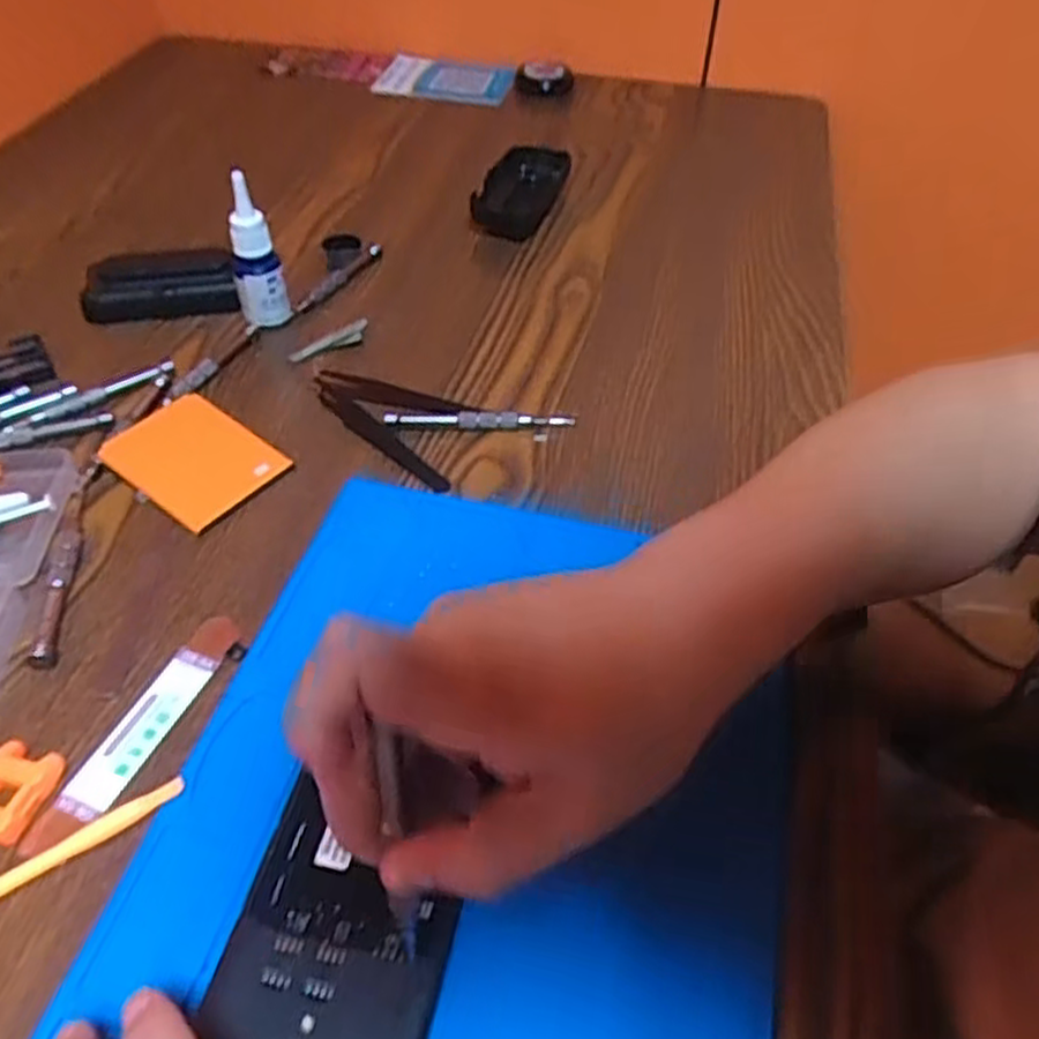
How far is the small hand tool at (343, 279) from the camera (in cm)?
58.7
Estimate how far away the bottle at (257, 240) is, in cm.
52.2
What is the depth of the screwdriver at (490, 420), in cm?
48.0
